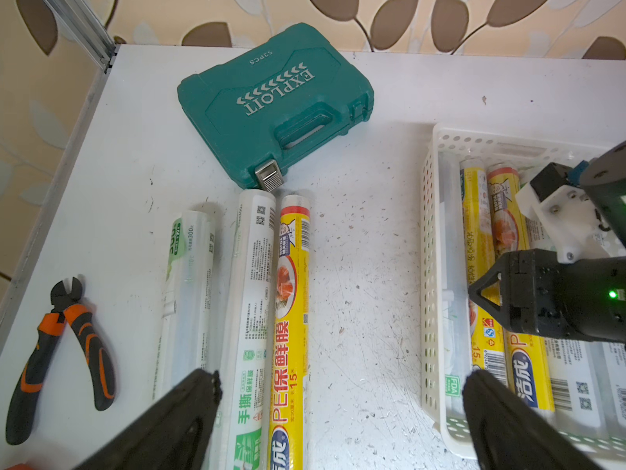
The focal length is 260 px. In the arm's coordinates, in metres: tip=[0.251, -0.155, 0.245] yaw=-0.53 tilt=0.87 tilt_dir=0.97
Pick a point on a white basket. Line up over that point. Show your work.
White basket: at (622, 452)
Going straight down, the gripper lands at: (326, 361)
Gap right in the picture ≈ 0.275 m
Gap up in the picture ≈ -0.074 m
Picture right, in the arm's axes = (cos(yaw), sin(yaw)) = (cos(-0.53), sin(-0.53)) = (0.863, -0.506)
Picture up, in the arm's axes = (-sin(yaw), cos(yaw)) = (0.506, 0.863)
Move = gap right * picture right + gap up * picture up = 0.275 * (0.863, -0.506) + (-0.074) * (0.506, 0.863) = (0.200, -0.203) m
Goal = tip + move = (0.251, -0.155) + (0.200, -0.203) = (0.451, -0.358) m
Distance to move = sqrt(0.200^2 + (-0.203)^2) = 0.285 m
Lined up to begin with (within 0.02 m)? 0.285 >= 0.02, so no
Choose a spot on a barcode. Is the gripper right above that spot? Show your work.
Barcode: at (560, 387)
Going straight down, the gripper lands at: (326, 361)
Gap right in the picture ≈ 0.250 m
Gap up in the picture ≈ -0.025 m
Picture right, in the arm's axes = (cos(yaw), sin(yaw)) = (cos(-0.53), sin(-0.53)) = (0.863, -0.506)
Picture up, in the arm's axes = (-sin(yaw), cos(yaw)) = (0.506, 0.863)
Move = gap right * picture right + gap up * picture up = 0.250 * (0.863, -0.506) + (-0.025) * (0.506, 0.863) = (0.203, -0.148) m
Goal = tip + move = (0.251, -0.155) + (0.203, -0.148) = (0.454, -0.303) m
Distance to move = sqrt(0.203^2 + (-0.148)^2) = 0.251 m
Lined up (within 0.02 m)? 0.251 >= 0.02, so no
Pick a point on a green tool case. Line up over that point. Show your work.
Green tool case: at (268, 105)
Going straight down, the gripper lands at: (326, 361)
Gap right in the picture ≈ -0.090 m
Gap up in the picture ≈ 0.315 m
Picture right, in the arm's axes = (cos(yaw), sin(yaw)) = (cos(-0.53), sin(-0.53)) = (0.863, -0.506)
Picture up, in the arm's axes = (-sin(yaw), cos(yaw)) = (0.506, 0.863)
Move = gap right * picture right + gap up * picture up = -0.090 * (0.863, -0.506) + 0.315 * (0.506, 0.863) = (0.082, 0.317) m
Goal = tip + move = (0.251, -0.155) + (0.082, 0.317) = (0.333, 0.162) m
Distance to move = sqrt(0.082^2 + 0.317^2) = 0.327 m
Lined up to begin with (within 0.02 m)? 0.327 >= 0.02, so no
